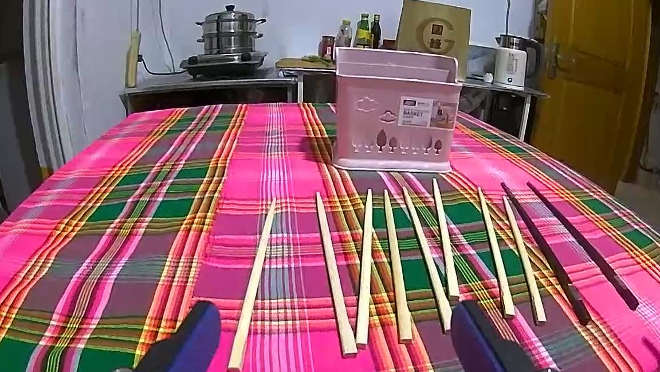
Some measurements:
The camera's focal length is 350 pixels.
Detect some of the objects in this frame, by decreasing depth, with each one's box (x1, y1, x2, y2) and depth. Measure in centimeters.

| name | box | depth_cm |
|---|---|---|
| green glass bottle | [354, 13, 371, 48] | 158.3 |
| white electric kettle | [494, 34, 543, 89] | 125.3 |
| pink plastic basket | [333, 48, 461, 172] | 38.0 |
| black chopstick | [527, 182, 639, 310] | 23.2 |
| wooden chopstick | [433, 179, 460, 305] | 22.6 |
| black chopstick | [501, 183, 591, 326] | 21.3 |
| wooden chopstick | [355, 189, 373, 347] | 21.0 |
| wooden chopstick | [403, 186, 452, 333] | 20.5 |
| wooden chopstick | [384, 190, 412, 342] | 20.2 |
| wooden chopstick | [502, 196, 547, 325] | 19.6 |
| wooden chopstick | [316, 192, 358, 357] | 18.0 |

